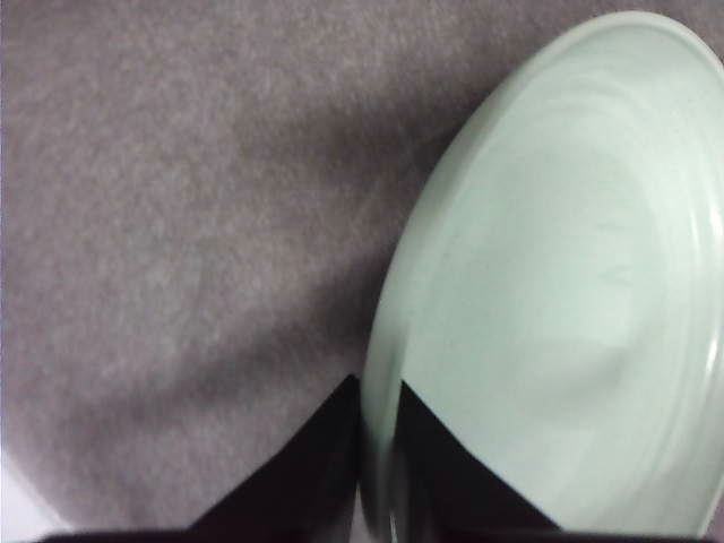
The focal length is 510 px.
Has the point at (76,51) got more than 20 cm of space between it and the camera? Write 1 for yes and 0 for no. 0
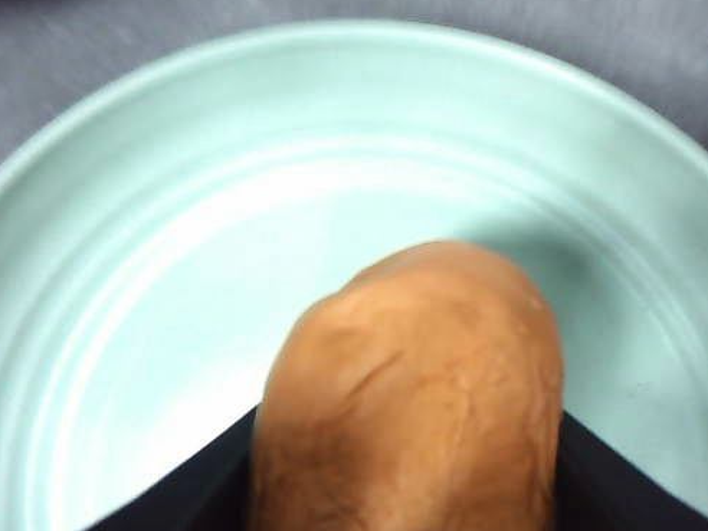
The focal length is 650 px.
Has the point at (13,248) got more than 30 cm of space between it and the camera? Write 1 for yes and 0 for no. 0
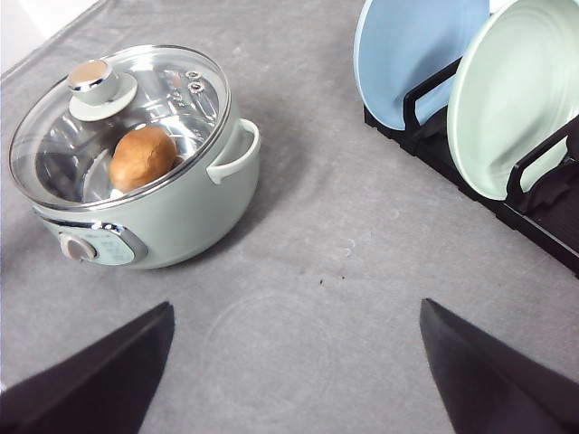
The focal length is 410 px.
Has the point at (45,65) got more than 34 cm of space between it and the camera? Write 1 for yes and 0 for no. 1
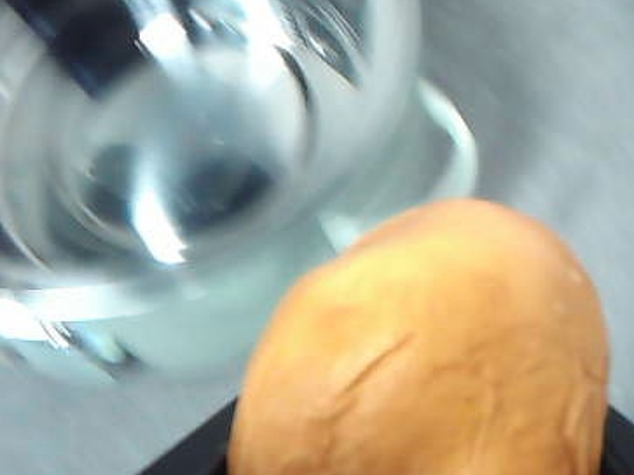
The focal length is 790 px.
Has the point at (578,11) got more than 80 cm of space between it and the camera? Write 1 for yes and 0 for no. 0
